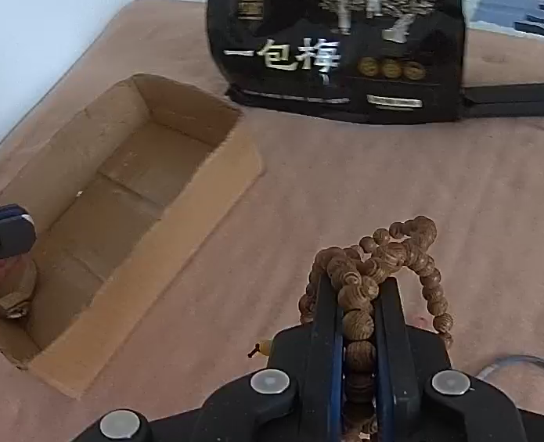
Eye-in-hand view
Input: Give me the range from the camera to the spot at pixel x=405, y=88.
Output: 37.8 cm
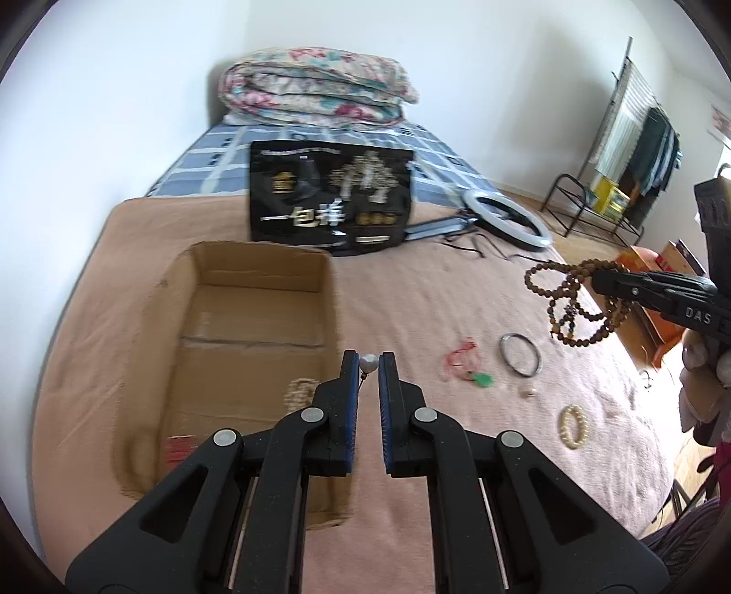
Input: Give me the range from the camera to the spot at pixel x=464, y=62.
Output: 115.5 cm
